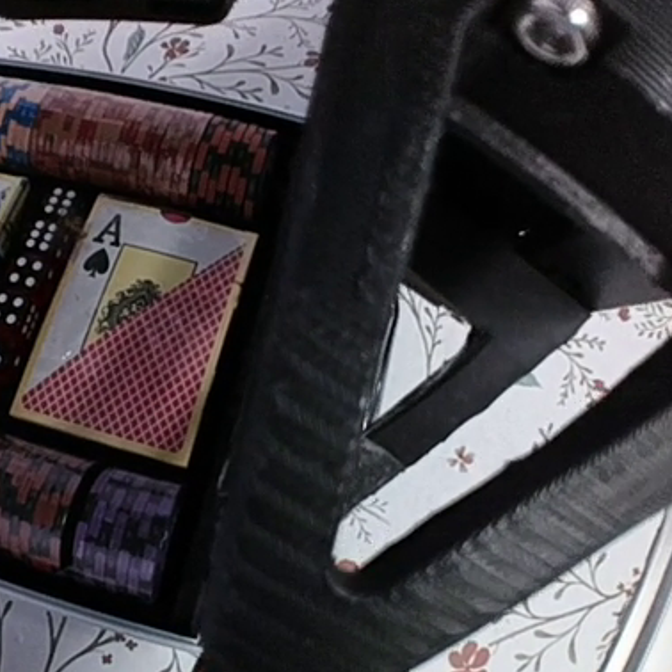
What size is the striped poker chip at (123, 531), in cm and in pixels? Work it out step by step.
Real span ≈ 3.6 cm
Endpoints: (109, 589), (138, 475)
Span in pixels = √((138 - 109)² + (589 - 475)²) = 118 px
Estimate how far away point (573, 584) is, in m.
0.226
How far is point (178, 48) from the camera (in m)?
0.270
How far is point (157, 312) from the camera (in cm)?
20.5
